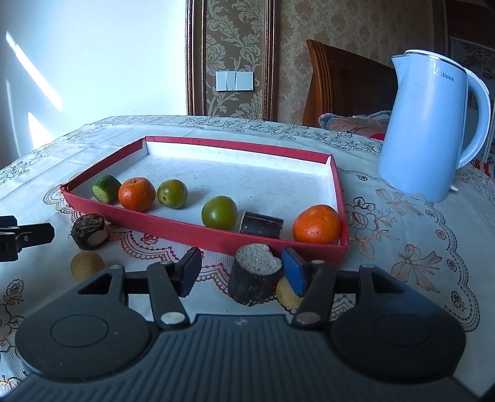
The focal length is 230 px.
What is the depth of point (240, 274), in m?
0.15
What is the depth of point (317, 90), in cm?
106.4
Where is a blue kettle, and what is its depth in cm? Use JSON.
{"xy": [421, 156], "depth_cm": 26.7}
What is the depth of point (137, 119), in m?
0.69
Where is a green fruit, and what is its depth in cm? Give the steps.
Location: (219, 214)
Edge pixels: (202, 209), (237, 214)
Apparent size = sqrt((237 - 202)**2 + (214 - 209)**2) = 35 px
Actual size ~ 3.3 cm
Distance = focal length * actual size / apparent size = 230 * 3.3 / 35 = 21.7 cm
